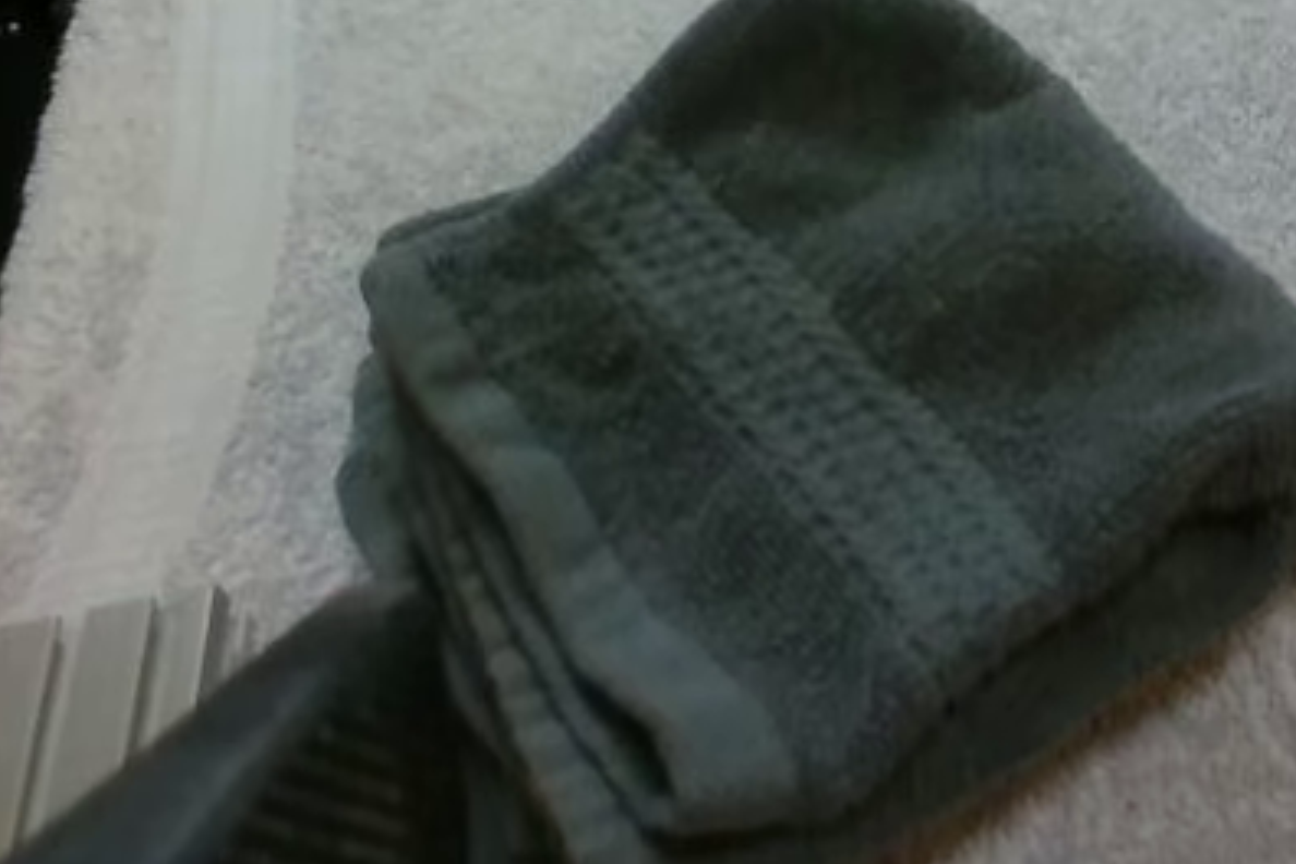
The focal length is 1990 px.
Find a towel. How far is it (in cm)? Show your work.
Location: (816, 440)
Opposite edges: (466, 684), (1155, 177)
Apparent span = sqrt((1155 - 466)^2 + (684 - 177)^2) = 855 px
Actual span: about 13.8 cm
Depth = focal length * actual span / apparent span = 1990 * 13.8 / 855 = 32.1 cm
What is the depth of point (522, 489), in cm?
32.1
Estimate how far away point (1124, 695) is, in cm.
33.6
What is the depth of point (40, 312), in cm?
44.3
